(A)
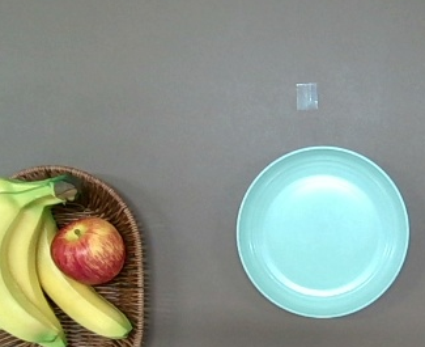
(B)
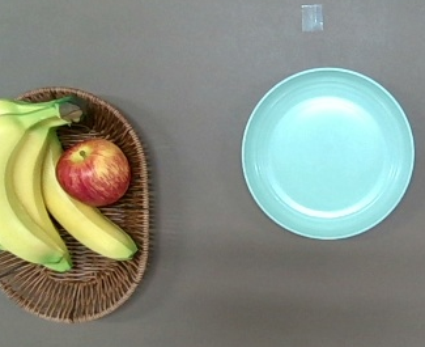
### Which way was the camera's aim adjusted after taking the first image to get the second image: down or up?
down

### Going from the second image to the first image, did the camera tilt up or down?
up

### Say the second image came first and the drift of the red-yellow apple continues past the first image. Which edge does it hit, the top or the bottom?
the bottom

